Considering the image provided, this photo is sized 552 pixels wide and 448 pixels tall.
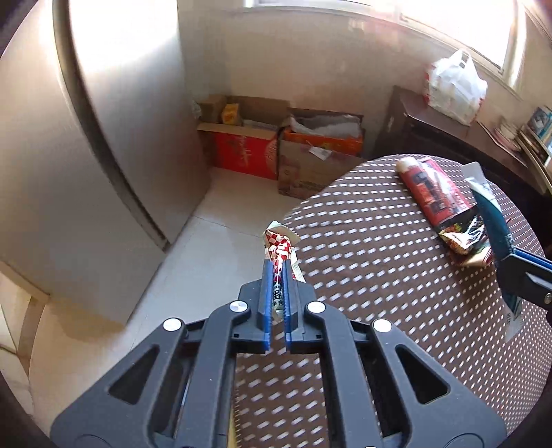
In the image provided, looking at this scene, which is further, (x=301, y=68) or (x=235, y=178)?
(x=235, y=178)

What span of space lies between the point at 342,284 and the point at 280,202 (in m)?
0.98

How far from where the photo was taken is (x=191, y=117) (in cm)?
82.0

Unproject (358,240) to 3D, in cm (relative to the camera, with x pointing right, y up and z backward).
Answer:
(7.3, -2.4, -18.3)

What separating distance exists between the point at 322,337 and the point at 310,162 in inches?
36.23

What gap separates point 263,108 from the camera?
1.10 metres

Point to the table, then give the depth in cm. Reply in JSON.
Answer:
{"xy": [380, 276], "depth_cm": 16.1}

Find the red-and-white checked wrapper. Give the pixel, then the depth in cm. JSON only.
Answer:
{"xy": [279, 248], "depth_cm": 14.1}

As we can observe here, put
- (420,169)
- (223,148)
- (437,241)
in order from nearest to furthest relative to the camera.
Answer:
(437,241) → (420,169) → (223,148)

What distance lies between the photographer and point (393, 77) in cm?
72.8

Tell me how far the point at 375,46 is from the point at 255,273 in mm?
1157

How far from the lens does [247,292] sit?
0.297 ft

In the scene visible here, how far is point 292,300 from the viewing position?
8.1cm

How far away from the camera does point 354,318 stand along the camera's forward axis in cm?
14.0

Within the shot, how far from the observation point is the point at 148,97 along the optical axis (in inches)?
21.42

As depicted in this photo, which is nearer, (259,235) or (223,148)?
(259,235)

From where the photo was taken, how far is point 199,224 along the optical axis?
1.04m

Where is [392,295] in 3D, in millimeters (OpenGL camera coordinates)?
(95, -68, -150)

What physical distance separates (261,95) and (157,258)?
988 millimetres
